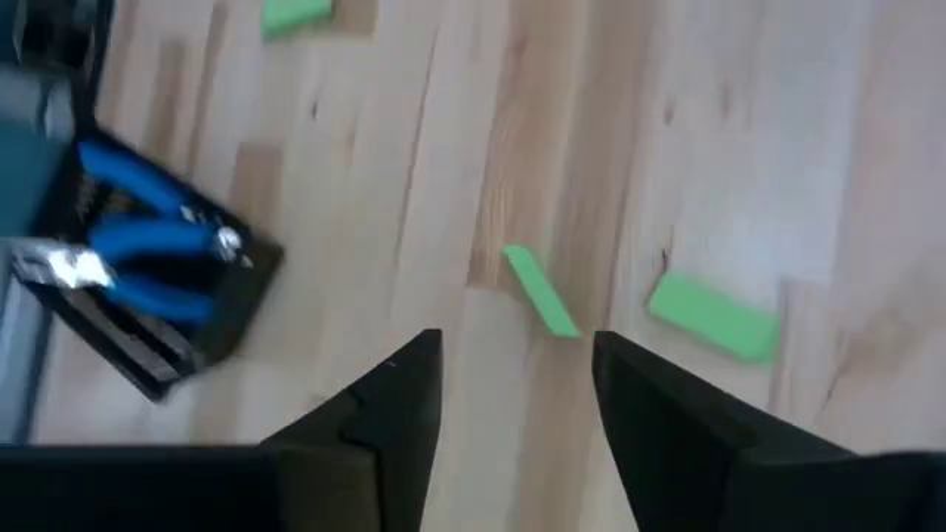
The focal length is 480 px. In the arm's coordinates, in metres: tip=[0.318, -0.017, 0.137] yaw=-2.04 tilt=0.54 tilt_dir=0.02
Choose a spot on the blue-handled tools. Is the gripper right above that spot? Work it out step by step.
Blue-handled tools: pixel (154, 237)
Where the gripper would land: (569, 332)
Gap right in the image: about -0.232 m
Gap up in the image: about 0.053 m
Image right, in the arm's axes = (cos(yaw), sin(yaw)) = (cos(-2.04), sin(-2.04)) = (-0.452, -0.892)
Image up, in the arm's axes = (-sin(yaw), cos(yaw)) = (0.892, -0.452)
Move = gap right * image right + gap up * image up = -0.232 * (-0.452, -0.892) + 0.053 * (0.892, -0.452) = (0.152, 0.183) m
Goal = tip + move = (0.318, -0.017) + (0.152, 0.183) = (0.470, 0.166) m
Length of the move = sqrt(0.152^2 + 0.183^2) = 0.238 m
Lined up (within 0.02 m)? 0.238 >= 0.02, so no
